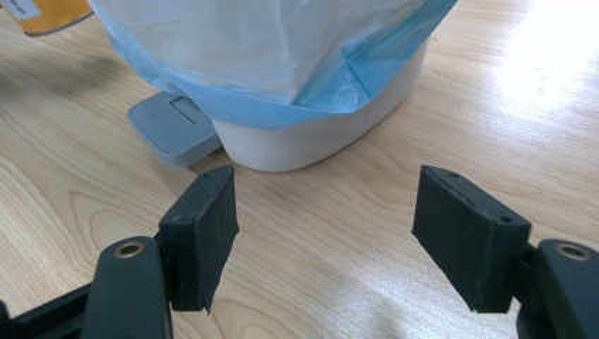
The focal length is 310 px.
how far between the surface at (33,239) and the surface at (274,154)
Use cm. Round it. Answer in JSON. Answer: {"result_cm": 15}
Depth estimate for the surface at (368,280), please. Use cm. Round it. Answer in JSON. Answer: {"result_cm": 14}
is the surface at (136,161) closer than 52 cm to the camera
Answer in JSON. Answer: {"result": true}
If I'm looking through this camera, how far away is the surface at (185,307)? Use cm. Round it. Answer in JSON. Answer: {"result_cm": 7}
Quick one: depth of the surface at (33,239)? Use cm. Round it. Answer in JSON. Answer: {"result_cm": 18}
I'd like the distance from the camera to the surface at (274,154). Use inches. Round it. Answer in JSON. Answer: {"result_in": 7}
